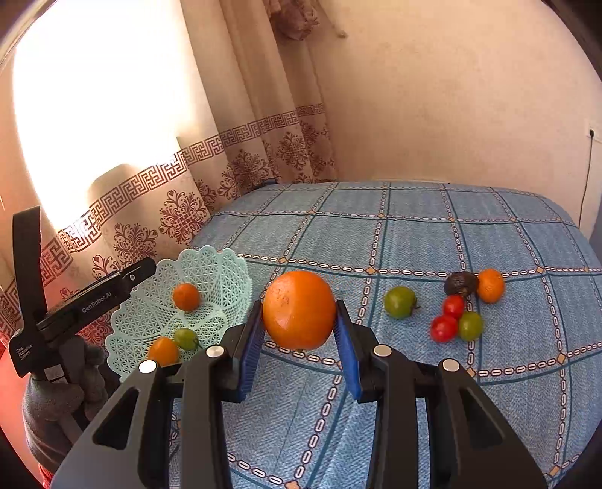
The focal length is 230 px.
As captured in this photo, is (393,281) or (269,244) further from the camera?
(269,244)

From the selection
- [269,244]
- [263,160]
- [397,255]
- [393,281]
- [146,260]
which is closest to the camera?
[146,260]

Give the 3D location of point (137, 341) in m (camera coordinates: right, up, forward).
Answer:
(-0.215, -0.124, 0.236)

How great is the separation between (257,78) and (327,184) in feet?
1.44

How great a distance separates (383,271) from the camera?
0.28 metres

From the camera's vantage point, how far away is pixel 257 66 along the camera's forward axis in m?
0.57

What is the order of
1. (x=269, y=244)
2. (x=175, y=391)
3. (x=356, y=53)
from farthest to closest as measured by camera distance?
1. (x=356, y=53)
2. (x=269, y=244)
3. (x=175, y=391)

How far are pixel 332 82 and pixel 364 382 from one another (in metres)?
1.14

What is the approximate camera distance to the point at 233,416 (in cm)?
17.0

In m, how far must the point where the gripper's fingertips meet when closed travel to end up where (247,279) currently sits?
0.14

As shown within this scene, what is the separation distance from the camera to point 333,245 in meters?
0.34

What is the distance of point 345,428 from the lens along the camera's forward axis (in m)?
0.15

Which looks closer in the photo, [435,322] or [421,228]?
[435,322]

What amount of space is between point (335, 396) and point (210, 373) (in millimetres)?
154

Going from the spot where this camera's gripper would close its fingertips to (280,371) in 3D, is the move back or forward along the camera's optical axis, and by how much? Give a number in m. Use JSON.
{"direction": "forward", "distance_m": 0.076}

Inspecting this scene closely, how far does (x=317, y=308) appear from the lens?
101 mm

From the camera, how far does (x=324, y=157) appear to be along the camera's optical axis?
3.521 ft

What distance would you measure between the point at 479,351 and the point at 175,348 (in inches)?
12.84

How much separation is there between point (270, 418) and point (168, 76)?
0.65 meters

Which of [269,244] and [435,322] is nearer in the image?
[435,322]

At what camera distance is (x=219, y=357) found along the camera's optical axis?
0.07 metres

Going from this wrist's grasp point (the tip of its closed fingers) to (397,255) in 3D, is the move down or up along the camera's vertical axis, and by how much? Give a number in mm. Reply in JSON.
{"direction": "up", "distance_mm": 26}

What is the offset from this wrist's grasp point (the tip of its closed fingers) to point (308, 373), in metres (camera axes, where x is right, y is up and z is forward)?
(0.008, -0.083, 0.070)

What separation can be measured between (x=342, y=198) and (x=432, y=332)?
331 mm

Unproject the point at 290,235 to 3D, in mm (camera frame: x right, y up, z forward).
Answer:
(-13, 21, 377)

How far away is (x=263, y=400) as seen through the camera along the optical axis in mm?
183

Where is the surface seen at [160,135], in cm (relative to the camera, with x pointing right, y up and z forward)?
(-29.0, 23.8, 38.2)
